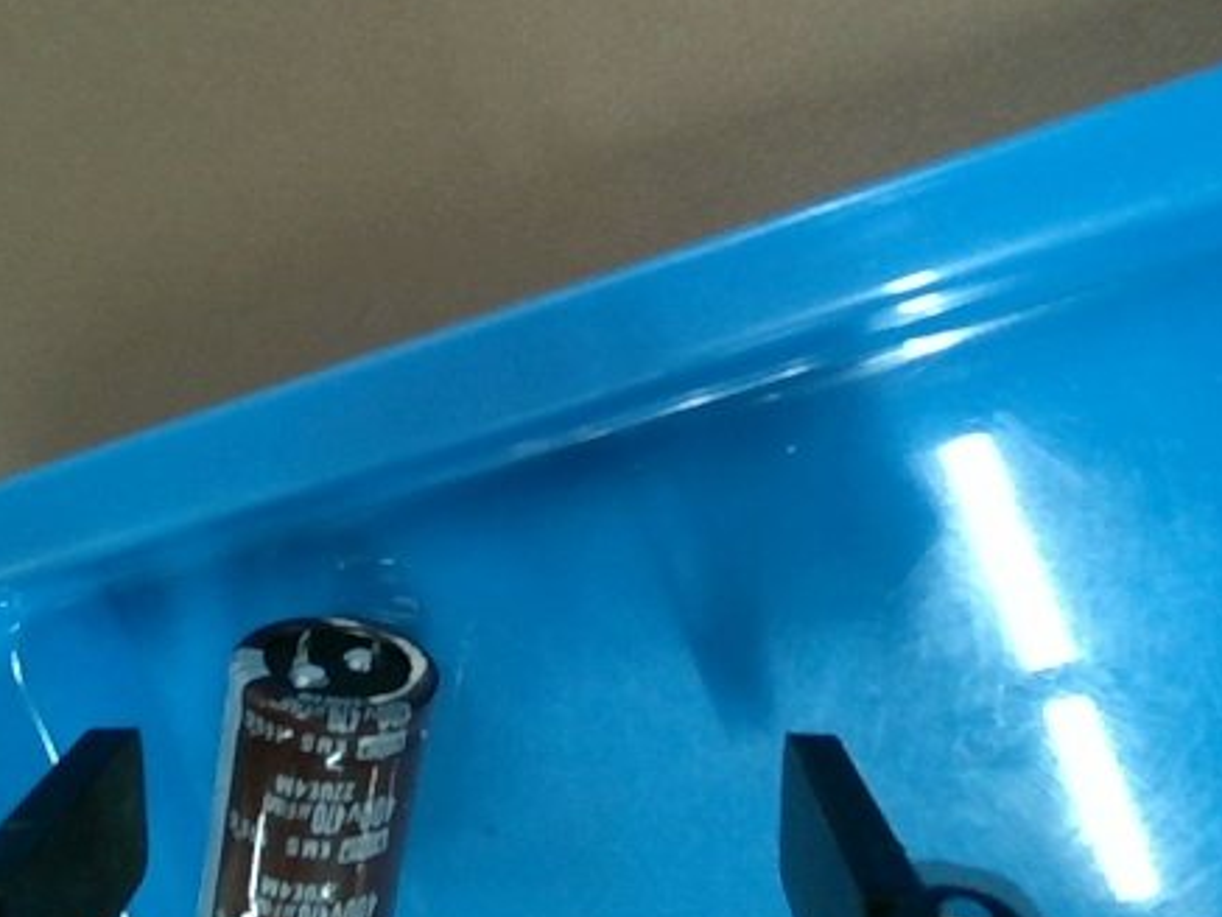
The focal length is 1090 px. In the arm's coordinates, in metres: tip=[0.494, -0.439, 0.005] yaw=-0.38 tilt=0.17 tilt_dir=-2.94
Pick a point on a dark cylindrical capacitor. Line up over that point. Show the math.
Dark cylindrical capacitor: pixel (328, 708)
Spot straight below the gripper: (475, 760)
Offset right in the image: about -0.014 m
Offset up in the image: about 0.022 m
Image right, in the arm's axes = (cos(yaw), sin(yaw)) = (cos(-0.38), sin(-0.38)) = (0.929, -0.371)
Image up, in the arm's axes = (-sin(yaw), cos(yaw)) = (0.371, 0.929)
Move = offset right * image right + offset up * image up = -0.014 * (0.929, -0.371) + 0.022 * (0.371, 0.929) = (-0.005, 0.026) m
Target = tip + move = (0.494, -0.439) + (-0.005, 0.026) = (0.489, -0.413) m
Distance to move = sqrt((-0.005)^2 + 0.026^2) = 0.026 m
Lined up to begin with (within 0.02 m)? 0.026 >= 0.02, so no
